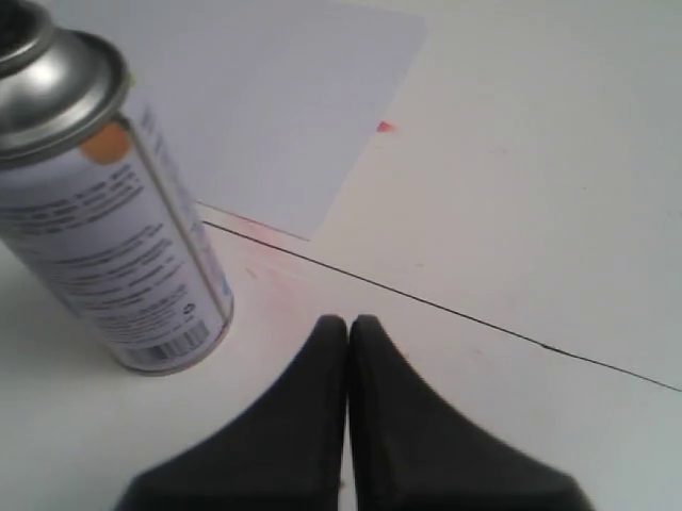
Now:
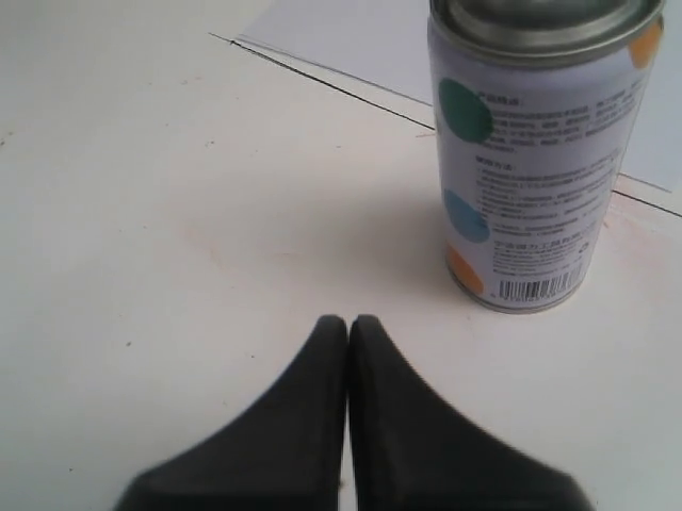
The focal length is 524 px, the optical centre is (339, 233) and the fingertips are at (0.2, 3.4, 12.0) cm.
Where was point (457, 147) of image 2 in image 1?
out of view
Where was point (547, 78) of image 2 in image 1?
[4, 178]
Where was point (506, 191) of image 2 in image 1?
[56, 273]
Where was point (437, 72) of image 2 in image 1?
out of view
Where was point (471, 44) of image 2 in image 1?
out of view
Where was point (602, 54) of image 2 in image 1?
[48, 156]
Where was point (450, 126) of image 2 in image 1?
out of view
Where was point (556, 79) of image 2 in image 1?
[14, 178]
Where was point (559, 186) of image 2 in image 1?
[101, 265]
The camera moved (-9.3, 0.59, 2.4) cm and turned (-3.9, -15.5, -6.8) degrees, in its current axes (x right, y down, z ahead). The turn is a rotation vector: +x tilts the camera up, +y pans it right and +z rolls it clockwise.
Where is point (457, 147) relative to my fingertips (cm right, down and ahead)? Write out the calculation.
In image 1: out of view, so can't triangulate
Depth ≈ 16.0 cm
Right of the camera = (x - centre x) * depth / focal length = (457 - 339) * 16.0 / 524 = 3.6 cm
Down from the camera = (y - centre y) * depth / focal length = (147 - 233) * 16.0 / 524 = -2.6 cm
From the fingertips = (right, down, depth) - fingertips = (3.6, -2.6, 16.0) - (0.2, 3.4, 12.0) = (3.4, -6.0, 4.0) cm
Between the fingers? no
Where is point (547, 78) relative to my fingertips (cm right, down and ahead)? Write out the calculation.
In image 1: (4, 178)
Lens distortion: small
Corrected for the turn = (4, 178) rotated by (3.9, 15.5, 6.8) degrees = (185, 123)
Parallax in x = 185 - 547 = -362 px
Pixels from centre = 185 - 339 = -154 px
Depth = (focal length * move right - pixels from centre * move ahead) / parallax = (524 * (-9.3) - (-154) * 2.4) / (-362) = (-4873.2 - (-369.6)) / (-362) = -4503.6 / (-362) = 12.4 cm
Right of the camera = (x - centre x) * depth / focal length = (547 - 339) * 12.4 / 524 = 4.9 cm
Down from the camera = (y - centre y) * depth / focal length = (78 - 233) * 12.4 / 524 = -3.7 cm
From the fingertips = (right, down, depth) - fingertips = (4.9, -3.7, 12.4) - (0.2, 3.4, 12.0) = (4.7, -7.1, 0.4) cm
Between the fingers? no
